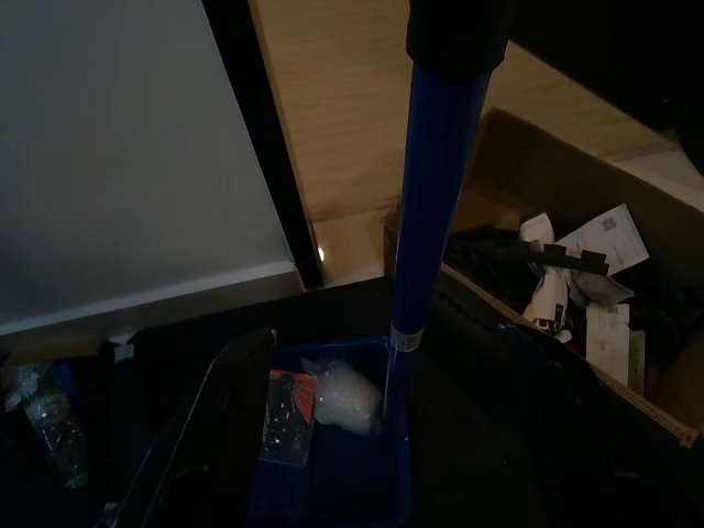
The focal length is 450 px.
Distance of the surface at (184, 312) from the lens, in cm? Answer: Somewhere near 71.0 cm.
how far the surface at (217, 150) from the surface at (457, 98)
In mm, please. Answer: 393 mm
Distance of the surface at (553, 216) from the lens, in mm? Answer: The camera is 745 mm from the surface at (553, 216).
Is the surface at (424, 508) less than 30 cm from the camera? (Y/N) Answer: N.
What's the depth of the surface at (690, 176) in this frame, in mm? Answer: 799 mm.
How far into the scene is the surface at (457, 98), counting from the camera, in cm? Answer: The depth is 10.6 cm.
